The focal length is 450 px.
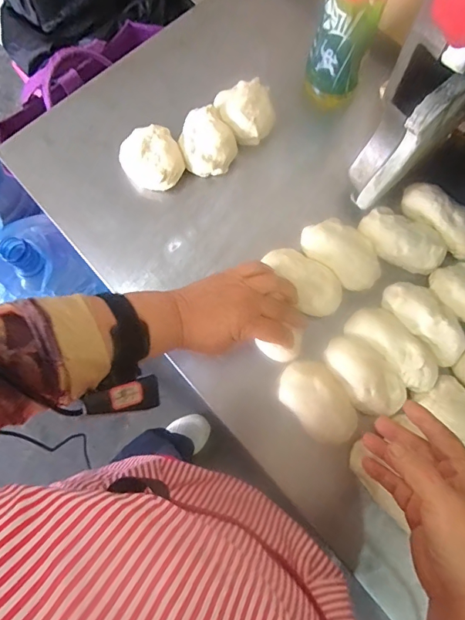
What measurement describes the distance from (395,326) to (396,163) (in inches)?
6.51

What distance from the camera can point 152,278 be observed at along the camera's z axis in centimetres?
51.4

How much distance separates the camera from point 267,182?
0.542m

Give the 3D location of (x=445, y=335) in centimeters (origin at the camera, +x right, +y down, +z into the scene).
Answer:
(21.8, 2.6, 46.5)

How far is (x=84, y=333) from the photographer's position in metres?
0.351

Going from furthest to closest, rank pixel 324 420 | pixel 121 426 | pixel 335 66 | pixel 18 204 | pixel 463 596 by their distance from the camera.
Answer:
pixel 121 426, pixel 18 204, pixel 335 66, pixel 324 420, pixel 463 596

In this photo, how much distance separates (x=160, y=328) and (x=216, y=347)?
0.185 feet

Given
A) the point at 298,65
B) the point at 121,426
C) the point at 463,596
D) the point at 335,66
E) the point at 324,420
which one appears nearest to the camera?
the point at 463,596

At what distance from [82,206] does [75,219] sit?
19mm

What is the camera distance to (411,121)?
14.39 inches

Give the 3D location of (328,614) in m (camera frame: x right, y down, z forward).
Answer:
(0.070, 0.223, 0.337)

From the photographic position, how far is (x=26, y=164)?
21.68 inches

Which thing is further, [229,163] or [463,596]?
[229,163]

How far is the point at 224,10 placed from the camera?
58.5 centimetres

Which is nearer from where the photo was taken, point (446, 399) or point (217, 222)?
point (446, 399)

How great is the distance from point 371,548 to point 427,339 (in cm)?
21.6

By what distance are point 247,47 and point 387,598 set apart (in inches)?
25.71

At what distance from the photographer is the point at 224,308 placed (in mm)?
415

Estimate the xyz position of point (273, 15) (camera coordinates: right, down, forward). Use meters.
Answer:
(0.054, -0.387, 0.583)

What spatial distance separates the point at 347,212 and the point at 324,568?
0.372m

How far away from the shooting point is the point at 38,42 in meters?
0.895

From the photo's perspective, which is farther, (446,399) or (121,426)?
(121,426)

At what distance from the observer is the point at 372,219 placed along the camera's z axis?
49.8 cm
